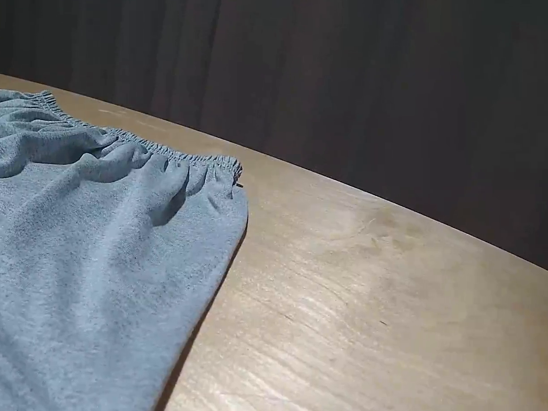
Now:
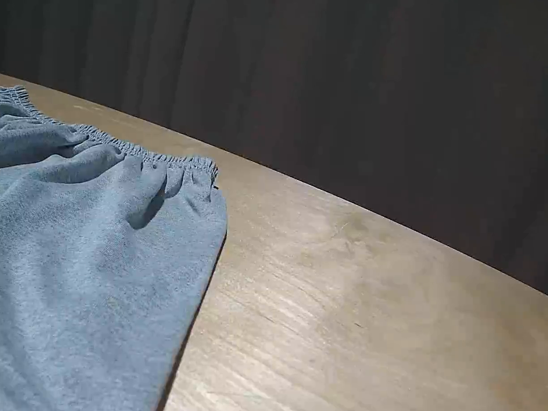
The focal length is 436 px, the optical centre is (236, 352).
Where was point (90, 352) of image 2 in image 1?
[102, 351]
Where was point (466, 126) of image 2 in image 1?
[501, 119]
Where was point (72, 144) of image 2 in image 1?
[102, 146]
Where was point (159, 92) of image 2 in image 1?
[188, 94]
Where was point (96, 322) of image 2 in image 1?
[110, 321]
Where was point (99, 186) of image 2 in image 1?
[125, 186]
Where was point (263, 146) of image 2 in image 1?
[293, 145]
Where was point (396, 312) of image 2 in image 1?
[425, 310]
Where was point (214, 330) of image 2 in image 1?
[230, 329]
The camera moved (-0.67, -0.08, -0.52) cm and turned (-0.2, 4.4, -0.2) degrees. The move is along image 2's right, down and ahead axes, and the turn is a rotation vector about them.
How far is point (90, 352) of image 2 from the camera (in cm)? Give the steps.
Match in image 1: (102, 351)
Lens distortion: small
With the camera's turn undone = (102, 351) rotated by (0.2, -4.4, 0.2) degrees = (64, 349)
Parallax in x = 64 - 90 = -26 px
Pixels from centre = 64 - 236 = -172 px
Depth = (focal length * move right - pixels from centre * move ahead) / parallax = (436 * (-0.67) - (-172) * (-0.52)) / (-26) = (-292.12 - 89.44) / (-26) = -381.56 / (-26) = 14.7 cm
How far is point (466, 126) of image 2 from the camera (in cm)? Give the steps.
Match in image 1: (501, 119)
Lens distortion: too large to triangulate
Estimated depth: about 84.2 cm
